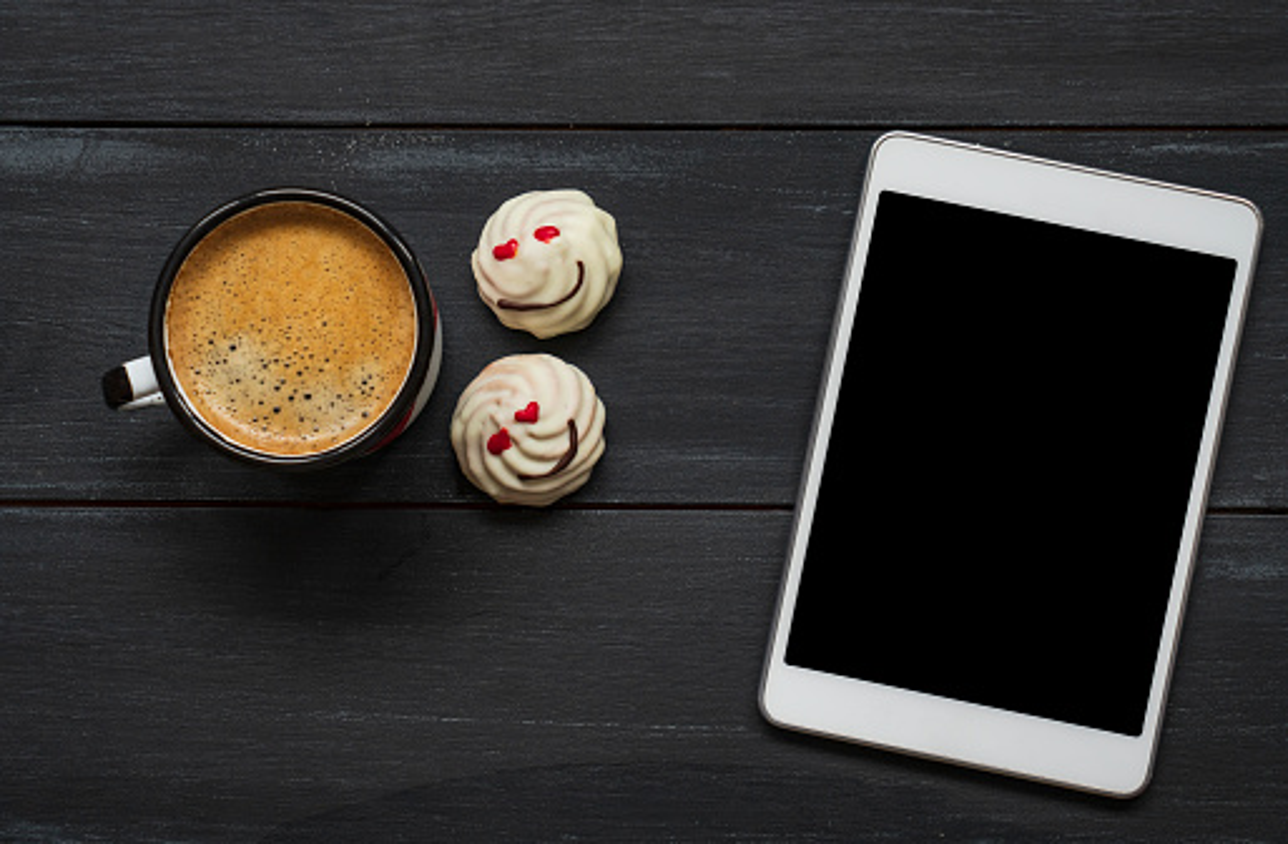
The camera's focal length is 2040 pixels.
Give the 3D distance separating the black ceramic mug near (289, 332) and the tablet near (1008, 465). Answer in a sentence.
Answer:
The distance is about 239 millimetres.
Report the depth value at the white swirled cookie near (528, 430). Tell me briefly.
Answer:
Approximately 659 millimetres.
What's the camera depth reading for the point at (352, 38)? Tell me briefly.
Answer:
Around 692 millimetres.
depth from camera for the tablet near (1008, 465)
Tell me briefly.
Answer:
About 677 millimetres from the camera.
